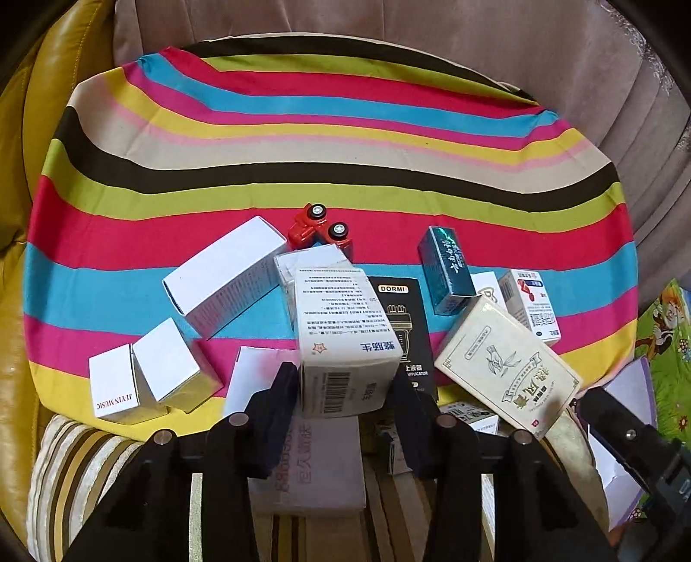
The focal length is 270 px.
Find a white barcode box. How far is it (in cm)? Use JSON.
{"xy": [351, 352], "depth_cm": 9.7}
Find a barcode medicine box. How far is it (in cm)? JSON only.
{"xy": [233, 272], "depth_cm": 15.4}
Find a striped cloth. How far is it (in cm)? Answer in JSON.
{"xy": [169, 149], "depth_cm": 26.6}
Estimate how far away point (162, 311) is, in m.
0.177
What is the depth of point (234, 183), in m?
0.256
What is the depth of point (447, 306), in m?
0.197
